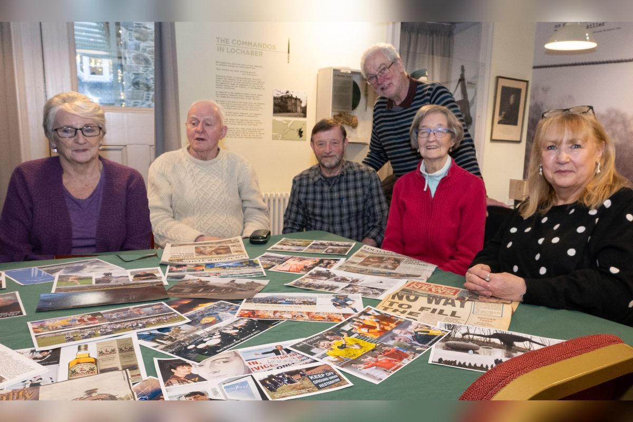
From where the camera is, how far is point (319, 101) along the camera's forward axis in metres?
3.91

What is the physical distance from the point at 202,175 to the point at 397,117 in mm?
1090

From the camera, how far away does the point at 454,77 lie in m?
4.93

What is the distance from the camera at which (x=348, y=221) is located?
8.48ft

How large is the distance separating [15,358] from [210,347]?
33 cm

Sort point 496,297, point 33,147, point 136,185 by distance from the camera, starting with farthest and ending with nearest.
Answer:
1. point 33,147
2. point 136,185
3. point 496,297

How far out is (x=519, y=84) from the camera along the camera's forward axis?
4.87 m

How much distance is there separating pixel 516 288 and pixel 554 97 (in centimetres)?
452

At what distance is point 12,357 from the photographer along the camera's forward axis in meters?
0.79

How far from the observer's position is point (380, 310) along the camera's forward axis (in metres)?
1.05

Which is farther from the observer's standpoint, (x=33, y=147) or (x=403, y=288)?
(x=33, y=147)

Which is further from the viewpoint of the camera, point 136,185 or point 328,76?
point 328,76

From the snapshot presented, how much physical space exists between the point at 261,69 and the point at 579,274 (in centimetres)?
313

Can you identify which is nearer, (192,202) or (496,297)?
(496,297)

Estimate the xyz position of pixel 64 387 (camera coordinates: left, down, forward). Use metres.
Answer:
(0.39, 0.27, 0.69)

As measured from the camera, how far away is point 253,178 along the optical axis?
2543mm

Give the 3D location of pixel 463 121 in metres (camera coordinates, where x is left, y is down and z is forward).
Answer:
(-0.70, -0.43, 2.14)

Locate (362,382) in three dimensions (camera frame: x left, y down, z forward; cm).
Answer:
(-7, 28, 73)

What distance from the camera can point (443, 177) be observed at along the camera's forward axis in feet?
6.07

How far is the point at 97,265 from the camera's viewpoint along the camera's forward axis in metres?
1.43

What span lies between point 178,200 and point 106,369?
5.66 ft

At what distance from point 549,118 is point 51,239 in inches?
71.8

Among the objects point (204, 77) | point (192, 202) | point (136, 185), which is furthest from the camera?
point (204, 77)
